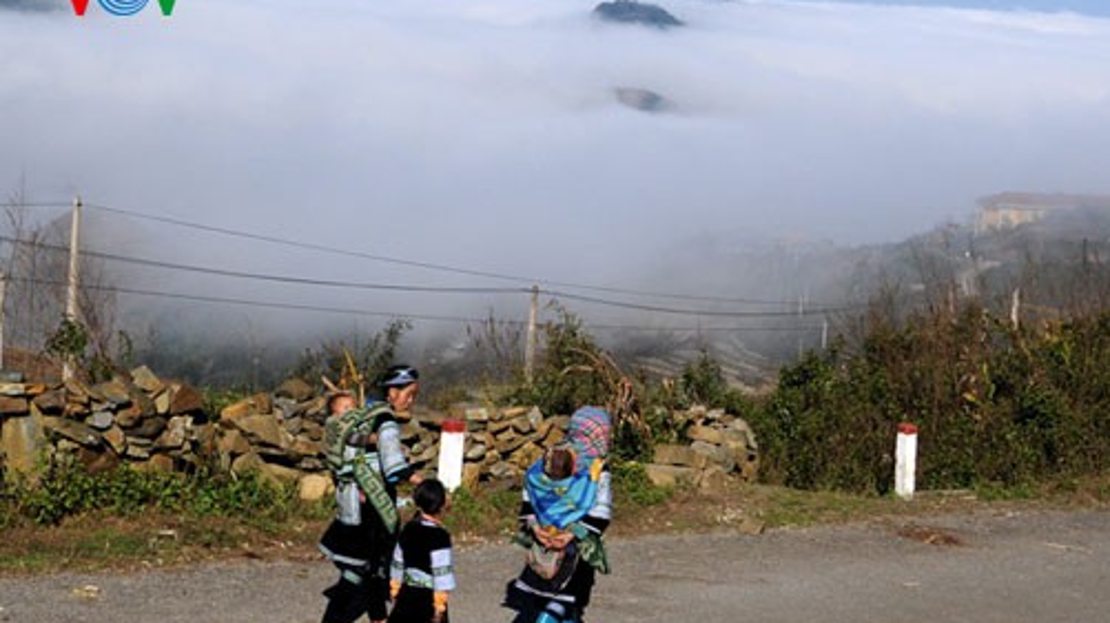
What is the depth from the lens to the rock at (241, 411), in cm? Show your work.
Edge pixels: (220, 421), (256, 400)
True span across the line of sight ≈ 34.1 cm
Span in pixels = √((256 - 220)² + (421 - 400)²) = 42 px
Focal length ≈ 1740 px
Distance from the camera = focal length · true span / span in pixels = 1740 · 34.1 / 42 = 1412.7 cm
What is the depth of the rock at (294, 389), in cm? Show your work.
Edge pixels: (278, 385), (313, 393)
True span across the line of sight ≈ 31.2 cm
Span in pixels = √((313 - 278)² + (393 - 385)²) = 36 px
Distance from the camera = focal length · true span / span in pixels = 1740 · 31.2 / 36 = 1508.0 cm
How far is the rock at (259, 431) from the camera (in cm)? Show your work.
Edge pixels: (237, 423), (286, 434)
True span across the line of sight ≈ 41.0 cm
Span in pixels = √((286 - 237)² + (434 - 423)²) = 50 px
Distance from the camera = focal length · true span / span in pixels = 1740 · 41.0 / 50 = 1426.8 cm
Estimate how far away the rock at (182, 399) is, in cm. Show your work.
Edge pixels: (165, 401), (205, 401)
True span across the line of sight ≈ 31.8 cm
Span in pixels = 205 - 165 = 40 px
Distance from the camera = focal length · true span / span in pixels = 1740 · 31.8 / 40 = 1383.3 cm
